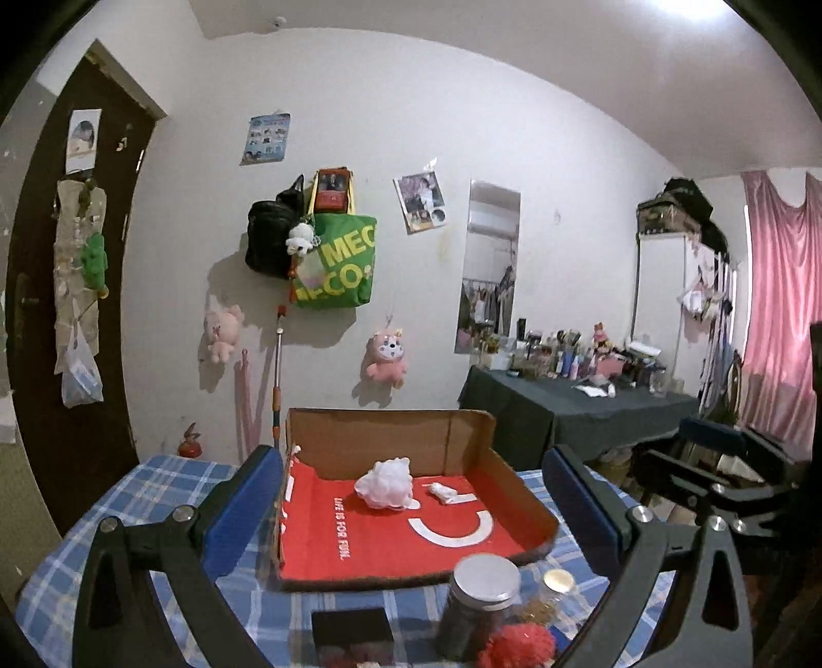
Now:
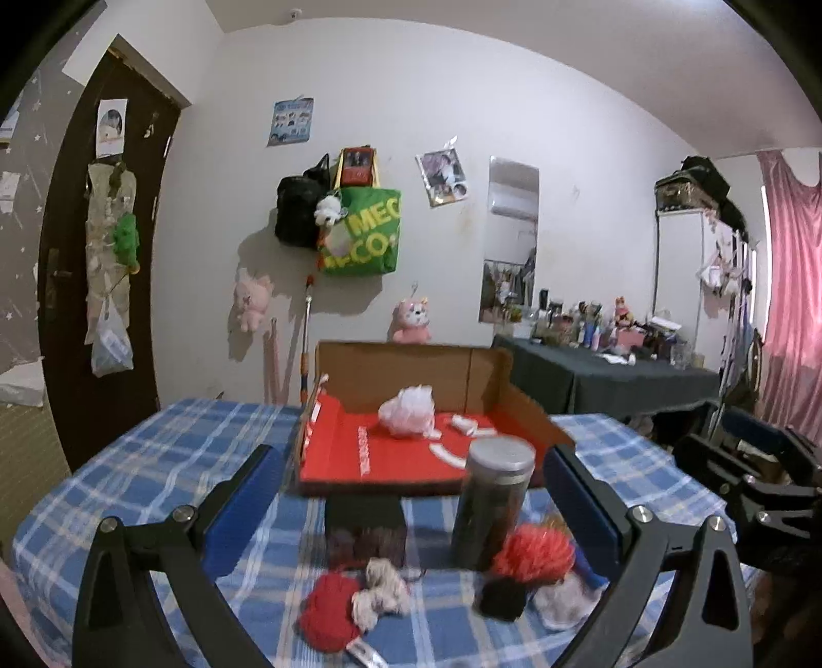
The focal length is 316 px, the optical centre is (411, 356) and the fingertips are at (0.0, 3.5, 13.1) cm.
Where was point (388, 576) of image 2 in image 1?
out of view
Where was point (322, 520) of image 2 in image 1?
[308, 617]
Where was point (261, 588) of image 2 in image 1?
out of view
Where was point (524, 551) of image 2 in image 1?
[506, 653]
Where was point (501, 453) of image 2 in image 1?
[486, 581]
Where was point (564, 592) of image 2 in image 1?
out of view
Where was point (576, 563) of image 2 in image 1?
[556, 651]
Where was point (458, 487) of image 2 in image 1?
[440, 578]
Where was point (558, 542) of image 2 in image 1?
[540, 638]
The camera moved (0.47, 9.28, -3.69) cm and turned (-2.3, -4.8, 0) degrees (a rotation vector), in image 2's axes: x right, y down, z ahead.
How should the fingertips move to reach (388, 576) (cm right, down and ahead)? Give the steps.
Same point in image 1: out of view, so can't triangulate
Depth by eye ≈ 19.8 cm
Right of the camera ≈ -1.8 cm
Down from the camera ≈ 16.8 cm
From the fingertips = (right, down, depth) − fingertips = (-1.8, 16.8, 19.8) − (0.0, 3.5, 13.1) = (-1.8, 13.3, 6.7) cm
Between the fingers? no
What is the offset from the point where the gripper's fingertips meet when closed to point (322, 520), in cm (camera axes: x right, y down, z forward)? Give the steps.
Same point in image 1: (308, 617)
Lens distortion: too large to triangulate
Depth by eye ≈ 29.2 cm
Right of the camera ≈ -9.4 cm
Down from the camera ≈ 17.3 cm
From the fingertips = (right, down, depth) − fingertips = (-9.4, 17.3, 29.2) − (0.0, 3.5, 13.1) = (-9.4, 13.8, 16.1) cm
Between the fingers? no
